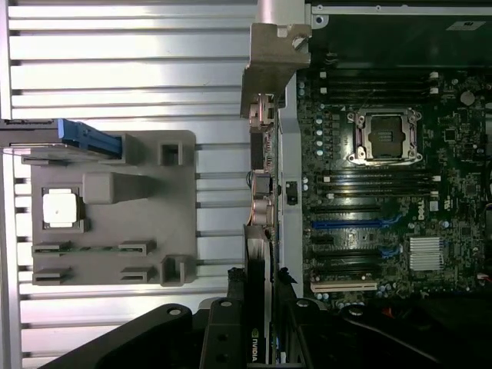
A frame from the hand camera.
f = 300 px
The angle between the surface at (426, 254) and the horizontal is 4°.
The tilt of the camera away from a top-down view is 1°.
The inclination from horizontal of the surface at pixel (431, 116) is 1°.
